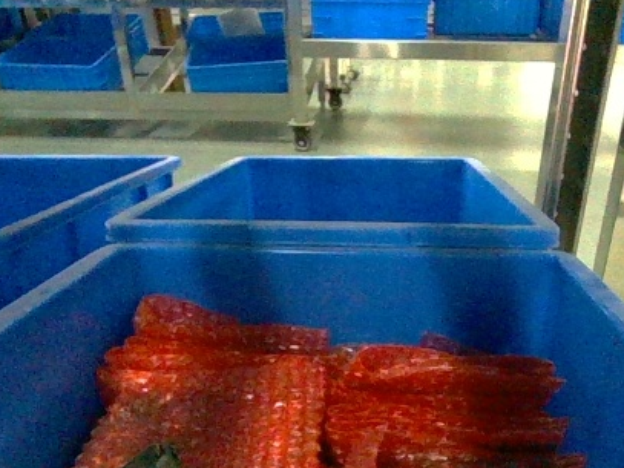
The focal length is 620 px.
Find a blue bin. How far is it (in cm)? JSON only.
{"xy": [292, 201], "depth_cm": 90.0}
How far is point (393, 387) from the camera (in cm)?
38.7
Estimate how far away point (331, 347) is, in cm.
45.0
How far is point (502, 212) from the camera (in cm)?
61.9
